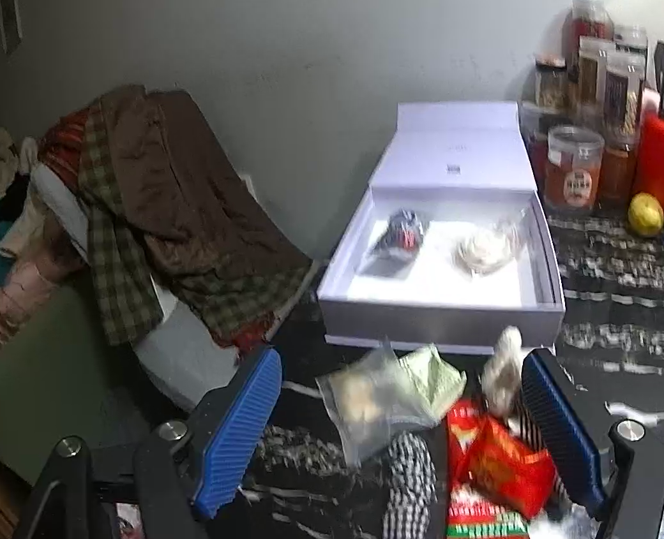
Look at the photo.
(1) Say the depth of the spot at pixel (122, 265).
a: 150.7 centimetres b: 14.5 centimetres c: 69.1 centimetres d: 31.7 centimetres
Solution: c: 69.1 centimetres
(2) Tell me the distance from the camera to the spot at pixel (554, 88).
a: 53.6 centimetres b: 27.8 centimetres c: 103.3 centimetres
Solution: a: 53.6 centimetres
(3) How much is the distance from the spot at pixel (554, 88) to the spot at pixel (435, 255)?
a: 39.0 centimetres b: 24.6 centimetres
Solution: a: 39.0 centimetres
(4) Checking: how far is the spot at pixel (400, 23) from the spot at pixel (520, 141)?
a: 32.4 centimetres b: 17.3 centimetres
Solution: a: 32.4 centimetres
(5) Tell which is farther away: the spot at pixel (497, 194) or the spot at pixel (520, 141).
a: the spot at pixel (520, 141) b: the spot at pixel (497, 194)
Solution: a: the spot at pixel (520, 141)
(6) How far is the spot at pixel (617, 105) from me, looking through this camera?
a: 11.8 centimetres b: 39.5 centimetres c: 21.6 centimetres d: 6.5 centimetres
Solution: b: 39.5 centimetres
